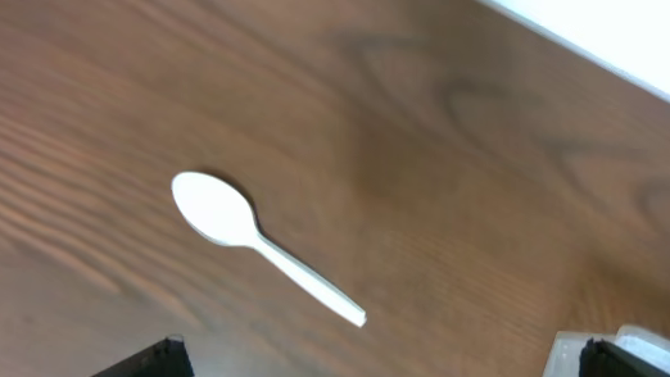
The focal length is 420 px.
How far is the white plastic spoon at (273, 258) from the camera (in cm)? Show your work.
Actual span ≈ 16.9 cm
Opposite edges: (176, 177), (348, 320)
Apparent span = √((348 - 176)² + (320 - 177)²) = 224 px
Distance from the camera = focal length × actual span / apparent span = 420 × 16.9 / 224 = 31.7 cm
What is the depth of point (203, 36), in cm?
33.3
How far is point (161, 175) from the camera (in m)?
0.312
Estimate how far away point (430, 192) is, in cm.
34.4
